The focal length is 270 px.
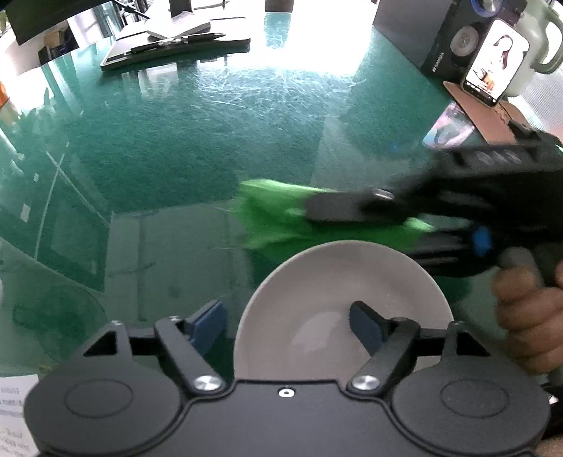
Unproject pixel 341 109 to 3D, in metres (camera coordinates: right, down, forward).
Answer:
(0.062, -0.124, 0.259)

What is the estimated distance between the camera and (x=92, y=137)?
0.218 meters

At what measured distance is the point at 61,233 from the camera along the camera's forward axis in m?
0.171

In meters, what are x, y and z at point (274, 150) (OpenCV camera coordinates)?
(-0.006, -0.067, 0.223)

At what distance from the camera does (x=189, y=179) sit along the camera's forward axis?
20.3 cm

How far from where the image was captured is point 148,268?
16.8cm

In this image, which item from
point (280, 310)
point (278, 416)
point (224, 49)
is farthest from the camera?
point (224, 49)

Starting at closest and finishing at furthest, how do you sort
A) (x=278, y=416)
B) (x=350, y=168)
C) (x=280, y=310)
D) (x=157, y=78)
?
(x=278, y=416), (x=280, y=310), (x=350, y=168), (x=157, y=78)

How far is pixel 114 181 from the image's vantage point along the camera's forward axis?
19.7cm

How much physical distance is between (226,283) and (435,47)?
0.427 m

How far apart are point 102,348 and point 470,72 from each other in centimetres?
51.9

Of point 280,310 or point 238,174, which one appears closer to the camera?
point 280,310

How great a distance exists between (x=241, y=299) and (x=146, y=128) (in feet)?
0.615

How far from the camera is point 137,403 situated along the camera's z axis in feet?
0.149

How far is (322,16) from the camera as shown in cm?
40.1

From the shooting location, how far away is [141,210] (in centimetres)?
18.7

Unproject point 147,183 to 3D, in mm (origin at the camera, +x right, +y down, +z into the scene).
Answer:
(-109, -37, 198)

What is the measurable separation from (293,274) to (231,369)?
74 millimetres

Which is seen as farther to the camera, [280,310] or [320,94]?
[320,94]

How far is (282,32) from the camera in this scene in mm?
341

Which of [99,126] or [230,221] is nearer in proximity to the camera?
[230,221]

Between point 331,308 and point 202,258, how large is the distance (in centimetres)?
9.2

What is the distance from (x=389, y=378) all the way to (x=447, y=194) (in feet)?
0.258
